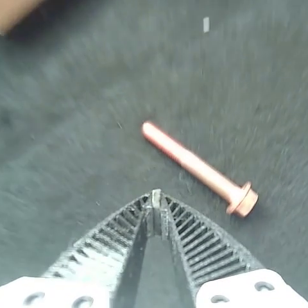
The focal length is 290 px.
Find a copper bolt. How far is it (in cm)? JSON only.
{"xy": [199, 167], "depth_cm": 16.0}
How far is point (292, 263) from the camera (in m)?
0.17
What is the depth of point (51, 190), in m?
0.17
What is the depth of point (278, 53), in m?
0.18
